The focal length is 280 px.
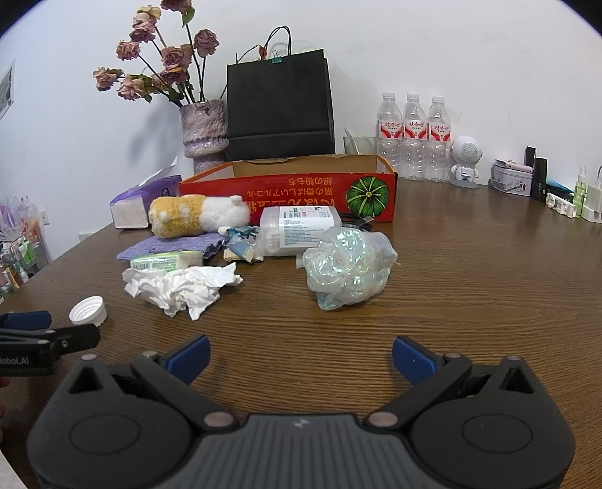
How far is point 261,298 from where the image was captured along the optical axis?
234 millimetres

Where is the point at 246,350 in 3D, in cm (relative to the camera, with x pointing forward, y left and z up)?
(18.1, 3.8, -5.3)

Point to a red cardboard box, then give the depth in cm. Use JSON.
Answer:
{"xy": [297, 196], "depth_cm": 37.2}

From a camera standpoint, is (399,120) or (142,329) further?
(399,120)

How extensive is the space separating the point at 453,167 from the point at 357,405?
678 mm

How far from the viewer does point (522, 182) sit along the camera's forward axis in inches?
20.89

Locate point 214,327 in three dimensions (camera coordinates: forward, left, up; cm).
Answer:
(20.4, 6.7, -4.3)

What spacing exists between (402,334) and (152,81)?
0.82m

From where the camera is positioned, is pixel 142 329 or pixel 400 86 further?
pixel 400 86

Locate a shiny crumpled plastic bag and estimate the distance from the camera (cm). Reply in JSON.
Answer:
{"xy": [348, 268], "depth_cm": 19.2}

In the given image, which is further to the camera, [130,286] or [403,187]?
[403,187]

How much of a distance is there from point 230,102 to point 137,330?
1.929 feet

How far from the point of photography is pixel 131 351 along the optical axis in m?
0.18

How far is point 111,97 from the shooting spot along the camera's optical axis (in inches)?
27.54

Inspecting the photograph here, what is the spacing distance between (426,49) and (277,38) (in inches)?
15.34

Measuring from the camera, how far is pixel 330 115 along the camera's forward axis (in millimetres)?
555

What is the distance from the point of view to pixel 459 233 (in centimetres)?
33.0

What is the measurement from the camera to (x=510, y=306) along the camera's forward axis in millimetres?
192

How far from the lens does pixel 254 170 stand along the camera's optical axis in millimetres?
582
